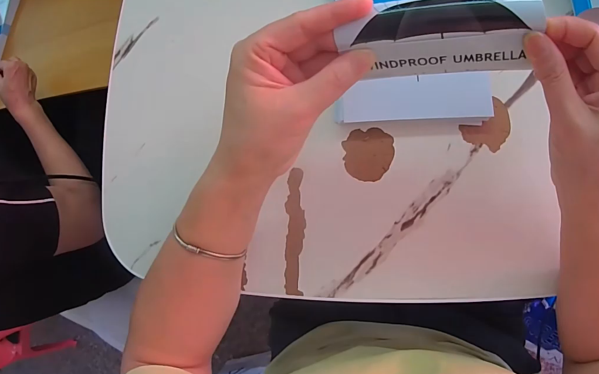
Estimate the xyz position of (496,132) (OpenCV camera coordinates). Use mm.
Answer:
(158, -44, 258)

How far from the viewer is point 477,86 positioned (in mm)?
250

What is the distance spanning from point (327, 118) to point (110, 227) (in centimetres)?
23.5

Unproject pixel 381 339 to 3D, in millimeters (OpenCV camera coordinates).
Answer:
(84, 159, 344)

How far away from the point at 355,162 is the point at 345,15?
125 millimetres

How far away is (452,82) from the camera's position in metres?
0.254

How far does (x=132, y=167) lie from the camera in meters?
0.315

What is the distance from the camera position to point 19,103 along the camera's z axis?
45.2 centimetres

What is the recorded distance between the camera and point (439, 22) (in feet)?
0.551

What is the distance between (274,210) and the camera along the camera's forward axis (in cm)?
29.2

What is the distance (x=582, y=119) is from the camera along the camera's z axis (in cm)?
14.4

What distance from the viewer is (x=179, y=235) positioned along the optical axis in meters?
0.242

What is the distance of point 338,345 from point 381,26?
315 mm

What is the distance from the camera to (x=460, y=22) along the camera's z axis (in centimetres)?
16.3

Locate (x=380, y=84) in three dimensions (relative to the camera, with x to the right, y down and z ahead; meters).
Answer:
(0.061, -0.078, 0.262)
